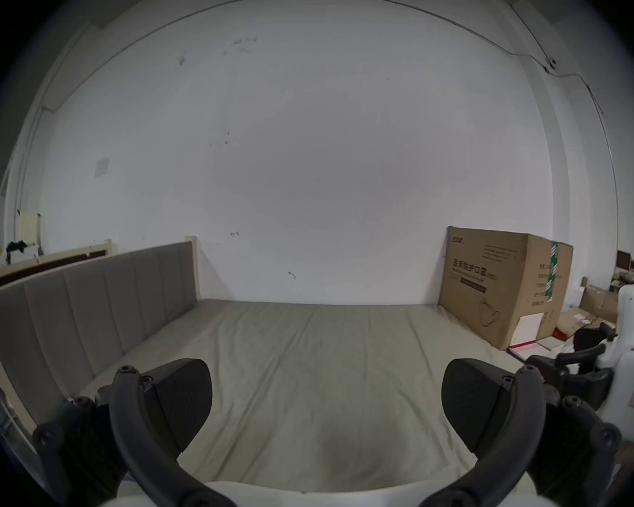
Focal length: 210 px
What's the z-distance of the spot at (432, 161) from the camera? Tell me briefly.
Somewhere near 40.8 inches.
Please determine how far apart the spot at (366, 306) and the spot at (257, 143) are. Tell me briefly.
Roughly 43.9 inches in a straight line.
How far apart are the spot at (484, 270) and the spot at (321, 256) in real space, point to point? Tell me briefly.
33.5 inches or so.
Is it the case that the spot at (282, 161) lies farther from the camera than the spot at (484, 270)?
Yes.
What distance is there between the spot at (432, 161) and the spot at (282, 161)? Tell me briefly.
Close to 34.3 inches.
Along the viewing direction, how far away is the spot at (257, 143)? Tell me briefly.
41.1 inches or so.
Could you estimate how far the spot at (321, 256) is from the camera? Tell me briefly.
Depth: 44.5 inches.
